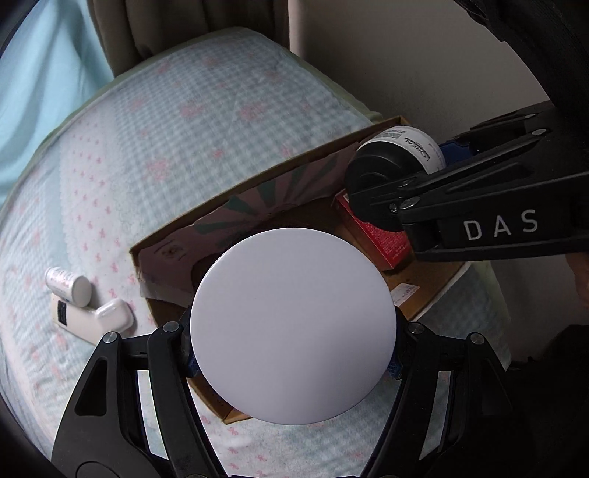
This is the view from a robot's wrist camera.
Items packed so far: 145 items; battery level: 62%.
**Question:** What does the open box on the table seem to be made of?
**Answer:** It seems to be made of cardboard.

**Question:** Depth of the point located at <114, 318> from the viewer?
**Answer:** 21.0 centimetres

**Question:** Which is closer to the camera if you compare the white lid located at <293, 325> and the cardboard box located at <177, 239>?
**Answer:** the white lid

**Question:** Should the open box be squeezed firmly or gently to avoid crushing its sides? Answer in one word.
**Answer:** Gently

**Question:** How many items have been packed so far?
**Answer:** So far, 145 items have been packed.

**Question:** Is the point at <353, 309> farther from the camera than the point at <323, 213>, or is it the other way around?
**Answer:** the point at <323, 213>

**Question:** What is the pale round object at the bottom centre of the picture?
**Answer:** It looks like a round container with a plain white lid, seen from above.

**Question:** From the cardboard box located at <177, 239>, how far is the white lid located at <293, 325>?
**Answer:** 16.7 centimetres

